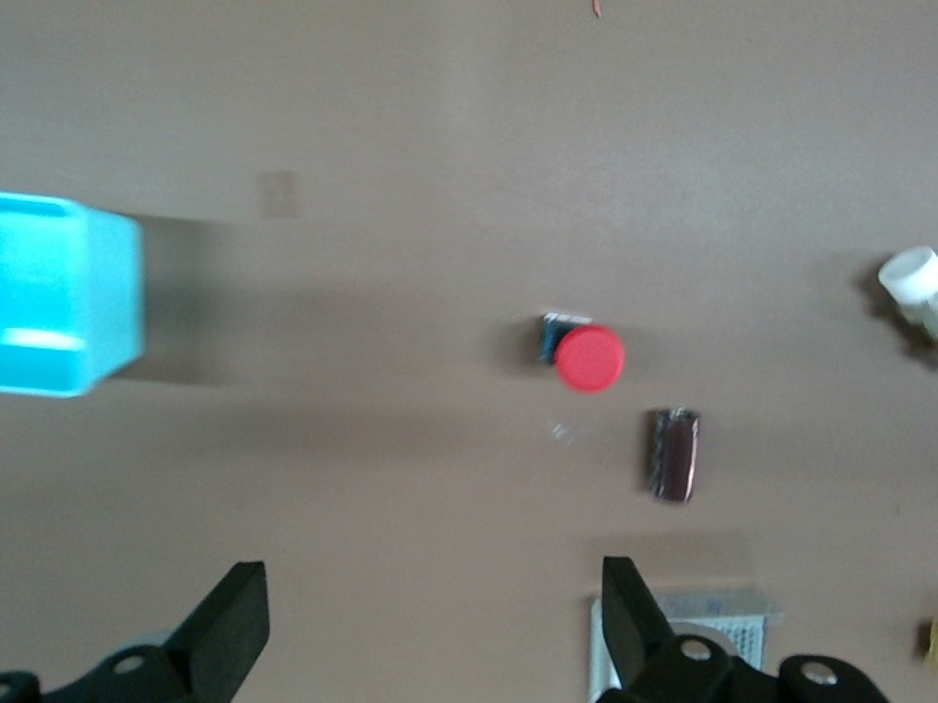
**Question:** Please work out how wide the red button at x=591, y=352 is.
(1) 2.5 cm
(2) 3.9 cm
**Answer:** (2) 3.9 cm

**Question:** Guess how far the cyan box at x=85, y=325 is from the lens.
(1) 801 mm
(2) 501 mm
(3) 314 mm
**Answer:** (3) 314 mm

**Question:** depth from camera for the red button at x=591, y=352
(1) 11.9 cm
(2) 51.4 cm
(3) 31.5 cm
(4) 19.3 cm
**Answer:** (3) 31.5 cm

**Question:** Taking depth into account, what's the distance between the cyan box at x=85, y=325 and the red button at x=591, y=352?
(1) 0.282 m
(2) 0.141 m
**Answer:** (1) 0.282 m

